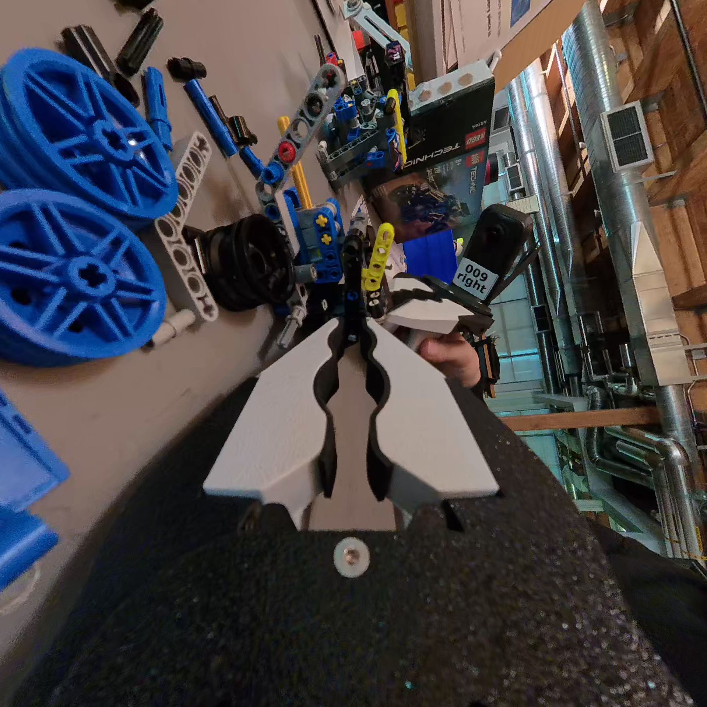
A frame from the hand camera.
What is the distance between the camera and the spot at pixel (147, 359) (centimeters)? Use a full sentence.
From the lens, the spot at pixel (147, 359) is about 7.9 cm away.
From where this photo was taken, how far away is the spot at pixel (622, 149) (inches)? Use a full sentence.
The estimated depth of the spot at pixel (622, 149) from the camera is 119.7 in.
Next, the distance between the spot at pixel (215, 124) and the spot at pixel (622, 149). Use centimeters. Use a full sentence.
A string stretched from the spot at pixel (215, 124) to the spot at pixel (622, 149) would measure 452.3 cm.
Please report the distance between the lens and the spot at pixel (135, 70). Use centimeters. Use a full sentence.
Looking through the camera, the spot at pixel (135, 70) is about 8.5 cm away.
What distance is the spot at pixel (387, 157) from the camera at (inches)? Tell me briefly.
The spot at pixel (387, 157) sits 9.2 in from the camera.
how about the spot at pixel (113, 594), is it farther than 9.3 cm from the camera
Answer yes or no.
No
